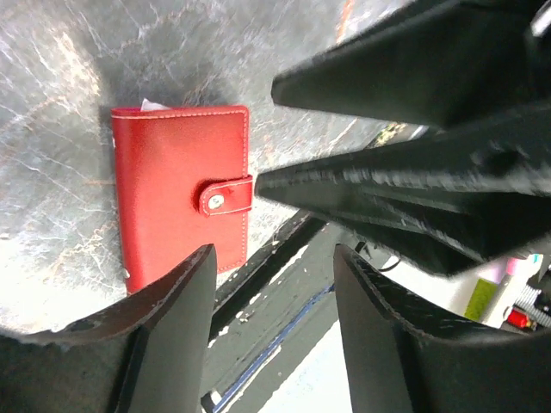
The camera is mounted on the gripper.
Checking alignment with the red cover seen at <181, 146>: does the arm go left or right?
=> Left
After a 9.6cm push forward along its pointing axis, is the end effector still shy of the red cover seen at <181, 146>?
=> Nope
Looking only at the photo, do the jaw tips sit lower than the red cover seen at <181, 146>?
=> Yep
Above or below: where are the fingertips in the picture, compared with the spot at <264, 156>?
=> Below
